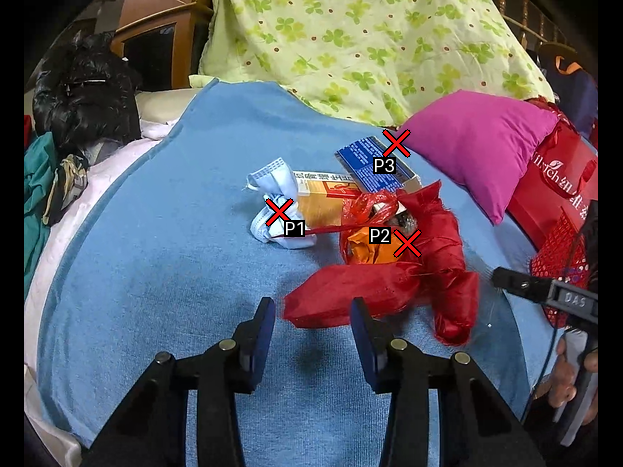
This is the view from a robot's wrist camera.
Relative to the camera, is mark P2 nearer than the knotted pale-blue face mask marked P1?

yes

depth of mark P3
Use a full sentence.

Measured from the camera, mark P3 is 490 mm away.

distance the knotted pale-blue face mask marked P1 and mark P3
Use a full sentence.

Taking depth into account, the knotted pale-blue face mask marked P1 and mark P3 are 460 mm apart.

